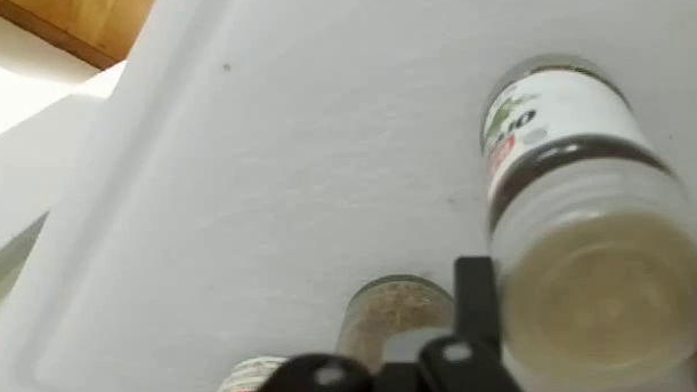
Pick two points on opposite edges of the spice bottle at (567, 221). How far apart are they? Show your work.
Actual span ≈ 4.1 cm
Opposite edges: (491, 234), (688, 203)
Span in pixels = √((688 - 491)² + (234 - 203)²) = 199 px
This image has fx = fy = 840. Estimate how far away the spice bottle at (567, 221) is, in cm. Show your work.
Distance from the camera = focal length · actual span / span in pixels = 840 · 4.1 / 199 = 17.3 cm
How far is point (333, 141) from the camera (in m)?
0.283
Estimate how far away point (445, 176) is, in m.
0.285
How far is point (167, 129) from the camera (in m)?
0.285
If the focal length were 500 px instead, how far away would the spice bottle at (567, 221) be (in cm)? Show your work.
Distance from the camera = focal length · actual span / span in pixels = 500 · 4.1 / 199 = 10.3 cm
